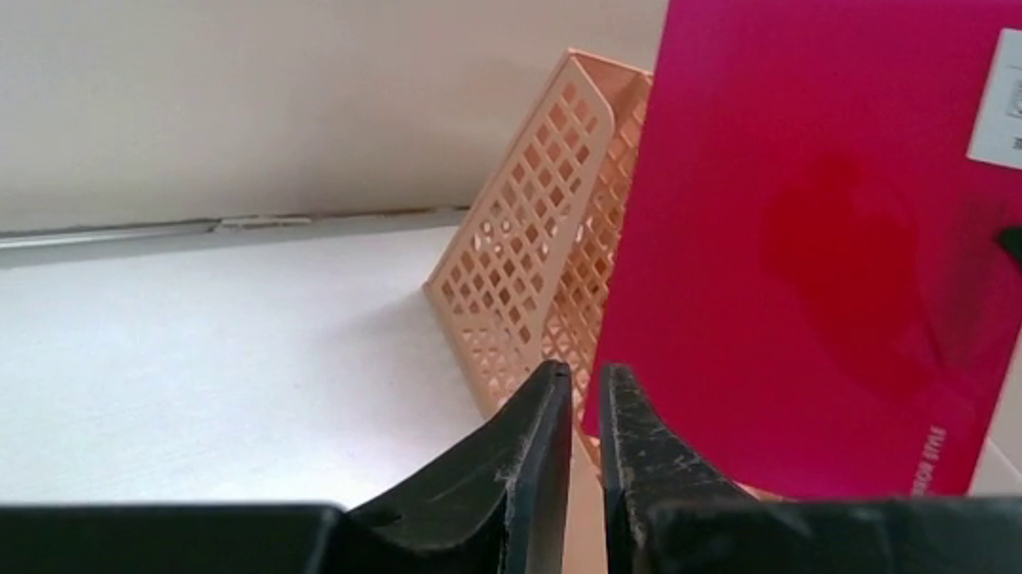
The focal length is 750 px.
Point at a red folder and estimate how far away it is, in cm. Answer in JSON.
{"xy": [817, 306], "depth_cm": 43.4}
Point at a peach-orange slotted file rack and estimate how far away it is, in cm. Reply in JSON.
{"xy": [517, 287], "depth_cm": 60.5}
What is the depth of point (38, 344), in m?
0.48
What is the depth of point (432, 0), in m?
0.60
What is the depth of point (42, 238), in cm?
52.9
